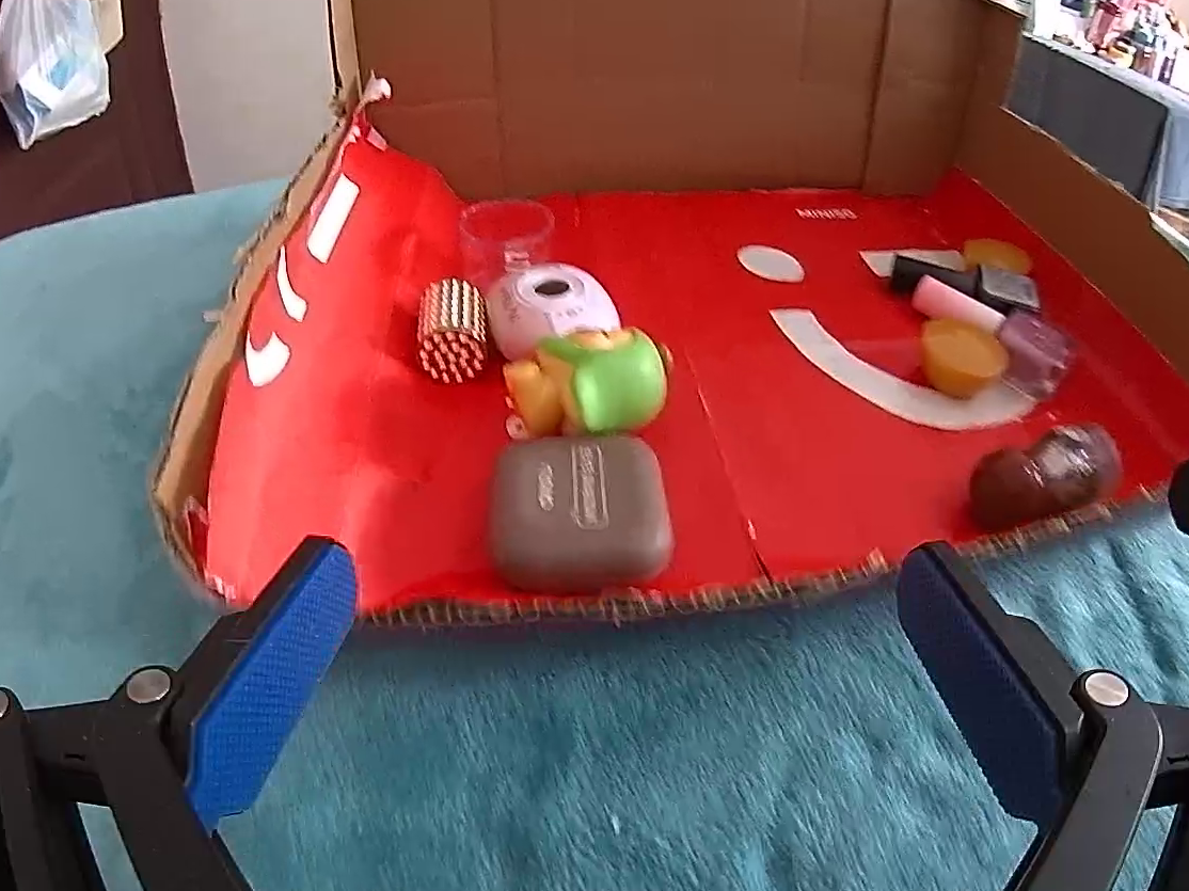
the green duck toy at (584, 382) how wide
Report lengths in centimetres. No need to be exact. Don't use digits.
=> three centimetres
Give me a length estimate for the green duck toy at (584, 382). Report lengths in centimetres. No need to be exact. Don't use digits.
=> five centimetres
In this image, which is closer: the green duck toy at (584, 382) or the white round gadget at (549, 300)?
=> the green duck toy
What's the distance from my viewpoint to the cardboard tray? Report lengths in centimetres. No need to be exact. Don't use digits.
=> thirty-one centimetres
